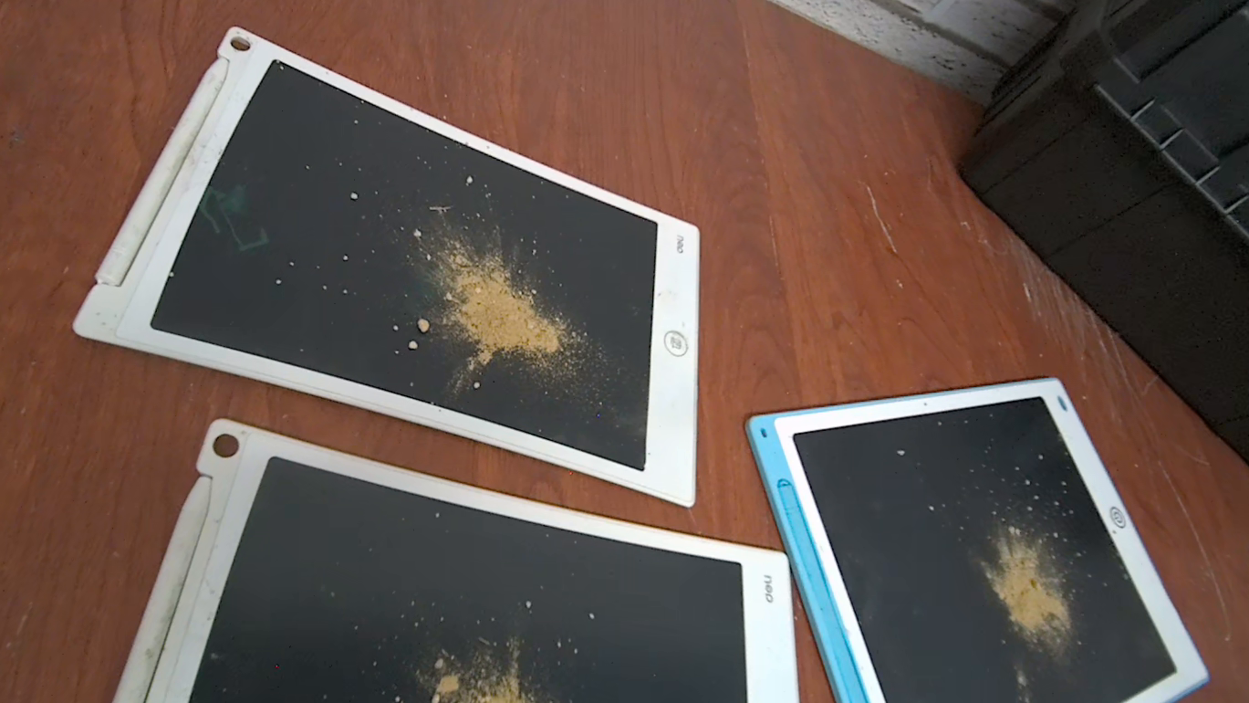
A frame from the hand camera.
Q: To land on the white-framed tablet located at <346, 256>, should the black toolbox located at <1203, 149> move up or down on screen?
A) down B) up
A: A)
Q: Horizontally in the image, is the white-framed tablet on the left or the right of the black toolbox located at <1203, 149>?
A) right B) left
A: B)
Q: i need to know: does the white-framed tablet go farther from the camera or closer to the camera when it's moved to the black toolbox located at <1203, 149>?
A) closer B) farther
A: B)
